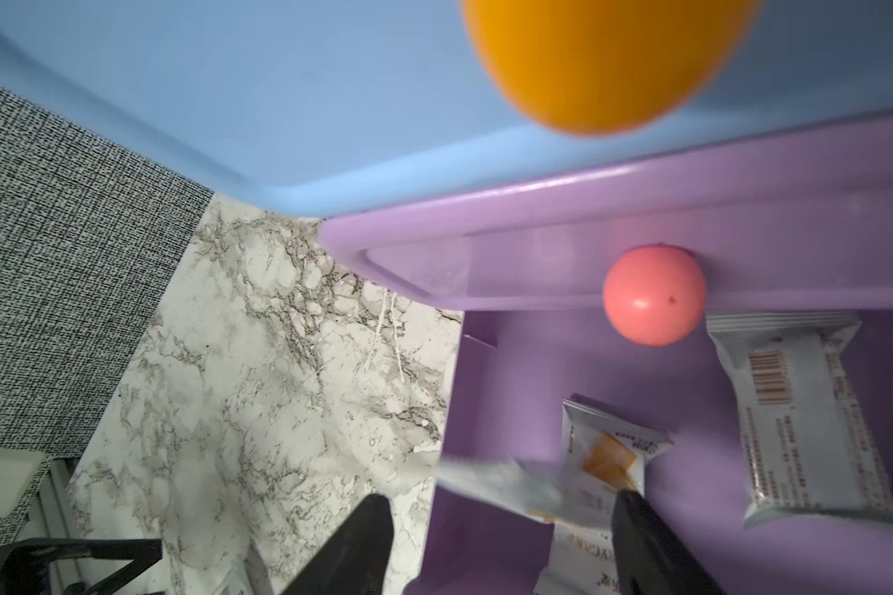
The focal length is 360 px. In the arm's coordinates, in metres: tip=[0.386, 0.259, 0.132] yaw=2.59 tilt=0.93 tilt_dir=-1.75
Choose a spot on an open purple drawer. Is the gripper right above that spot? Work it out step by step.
Open purple drawer: at (696, 391)
Going straight down, the gripper lands at: (598, 491)
Error right in the picture ~ 0.055 m
Error up in the picture ~ 0.044 m
Picture right, in the arm's axes = (cos(yaw), sin(yaw)) = (cos(2.59), sin(2.59)) = (-0.852, 0.524)
Picture up, in the arm's axes = (-sin(yaw), cos(yaw)) = (-0.524, -0.852)
Move = error right * picture right + error up * picture up = 0.055 * (-0.852, 0.524) + 0.044 * (-0.524, -0.852) = (-0.070, -0.009) m
New position = tip + move = (0.386, 0.259) + (-0.070, -0.009) = (0.316, 0.250) m
Distance to move = sqrt((-0.070)**2 + (-0.009)**2) = 0.071 m
Lined up (within 0.02 m)? 0.071 >= 0.02, so no
